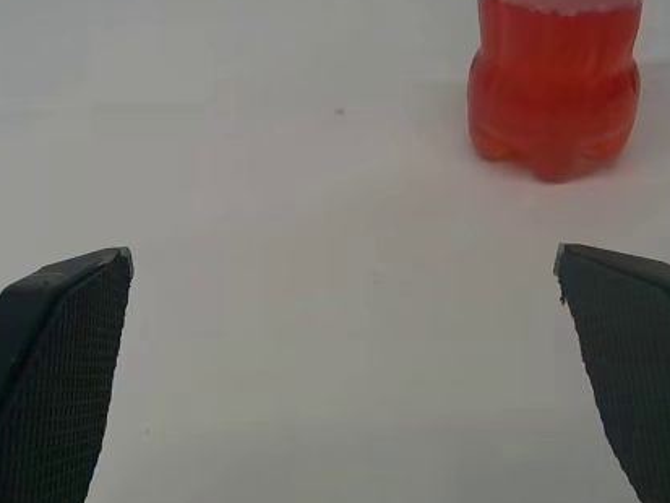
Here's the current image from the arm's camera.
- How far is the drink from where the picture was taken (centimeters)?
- Estimated at 21 centimetres.
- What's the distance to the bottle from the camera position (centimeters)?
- The depth is 19 centimetres.
